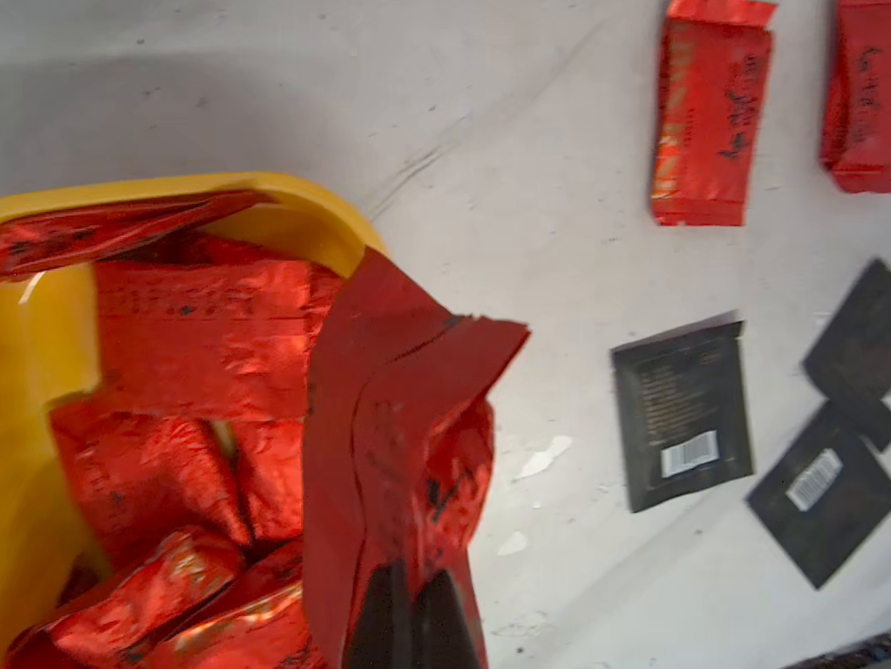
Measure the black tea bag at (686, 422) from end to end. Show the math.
Real size ≈ 8.8 cm
Endpoints: (676, 333), (694, 491)
Apparent size = √((694 − 676)² + (491 − 333)²) = 159 px
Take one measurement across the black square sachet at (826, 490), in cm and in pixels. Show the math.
Real size ≈ 7.9 cm
Endpoints: (778, 543), (868, 447)
Apparent size = √((868 − 778)² + (543 − 447)²) = 132 px
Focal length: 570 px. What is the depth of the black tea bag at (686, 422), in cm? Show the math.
Depth = focal length × real size / apparent size = 570 × 8.8 / 159 = 31.5 cm
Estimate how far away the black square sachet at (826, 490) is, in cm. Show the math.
Depth = focal length × real size / apparent size = 570 × 7.9 / 132 = 34.1 cm
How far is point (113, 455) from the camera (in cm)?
23.0
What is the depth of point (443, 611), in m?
0.080
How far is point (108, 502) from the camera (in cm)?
23.2
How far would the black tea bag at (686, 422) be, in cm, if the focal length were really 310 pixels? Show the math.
Depth = focal length × real size / apparent size = 310 × 8.8 / 159 = 17.2 cm
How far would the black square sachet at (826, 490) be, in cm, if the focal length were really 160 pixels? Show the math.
Depth = focal length × real size / apparent size = 160 × 7.9 / 132 = 9.6 cm
